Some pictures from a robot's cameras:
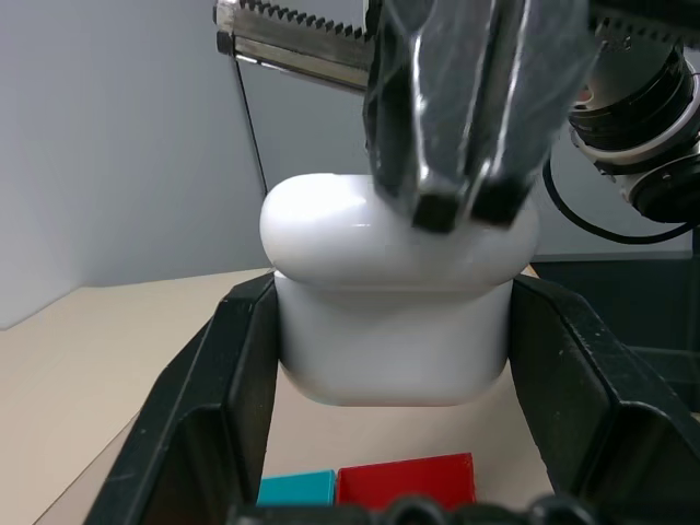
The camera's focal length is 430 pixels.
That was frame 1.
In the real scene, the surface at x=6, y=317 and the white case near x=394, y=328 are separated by 79 centimeters, point to point.
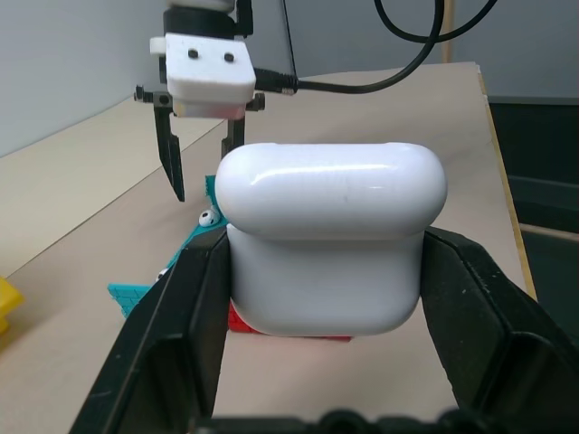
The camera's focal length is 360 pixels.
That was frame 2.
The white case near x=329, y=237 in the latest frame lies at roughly 8 centimeters from the camera.
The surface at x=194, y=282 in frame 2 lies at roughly 7 centimeters from the camera.
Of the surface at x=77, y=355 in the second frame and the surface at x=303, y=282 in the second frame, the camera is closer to the surface at x=303, y=282 in the second frame.
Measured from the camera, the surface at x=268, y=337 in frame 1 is 8 centimeters away.
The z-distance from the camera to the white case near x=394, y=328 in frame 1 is 8 centimeters.
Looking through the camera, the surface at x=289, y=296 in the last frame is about 9 centimeters away.
